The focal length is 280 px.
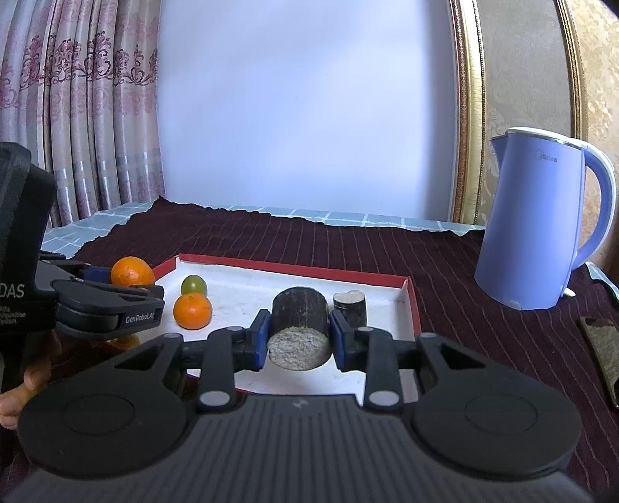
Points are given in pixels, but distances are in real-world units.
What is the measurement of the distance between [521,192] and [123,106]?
1.348 m

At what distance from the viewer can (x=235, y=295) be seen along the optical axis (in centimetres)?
34.9

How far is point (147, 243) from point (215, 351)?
1.711 feet

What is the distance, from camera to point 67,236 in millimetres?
575

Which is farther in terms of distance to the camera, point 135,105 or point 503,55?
point 135,105

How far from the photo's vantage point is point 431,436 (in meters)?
0.042

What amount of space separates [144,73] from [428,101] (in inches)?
47.80

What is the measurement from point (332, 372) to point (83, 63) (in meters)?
1.220

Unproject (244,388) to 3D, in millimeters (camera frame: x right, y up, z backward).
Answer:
(-45, -117, -212)

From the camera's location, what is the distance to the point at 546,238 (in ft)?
0.826

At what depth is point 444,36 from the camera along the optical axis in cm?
60.3

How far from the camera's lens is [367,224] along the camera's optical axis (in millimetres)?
599

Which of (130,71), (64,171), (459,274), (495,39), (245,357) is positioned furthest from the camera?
(130,71)

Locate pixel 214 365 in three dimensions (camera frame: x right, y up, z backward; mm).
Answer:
(-23, -32, -70)

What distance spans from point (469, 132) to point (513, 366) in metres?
0.605

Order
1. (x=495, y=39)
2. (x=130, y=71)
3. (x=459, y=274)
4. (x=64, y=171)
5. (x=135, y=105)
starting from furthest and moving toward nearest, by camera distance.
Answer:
(x=135, y=105)
(x=130, y=71)
(x=64, y=171)
(x=495, y=39)
(x=459, y=274)

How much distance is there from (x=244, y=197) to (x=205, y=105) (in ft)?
1.343

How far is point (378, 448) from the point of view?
0.041 metres

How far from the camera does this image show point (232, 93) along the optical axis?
0.945 m

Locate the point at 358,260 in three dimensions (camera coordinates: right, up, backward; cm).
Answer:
(9.1, -2.4, -43.5)

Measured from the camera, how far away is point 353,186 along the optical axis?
0.899 metres

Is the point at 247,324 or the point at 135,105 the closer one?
the point at 247,324

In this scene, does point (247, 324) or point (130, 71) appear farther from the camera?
point (130, 71)
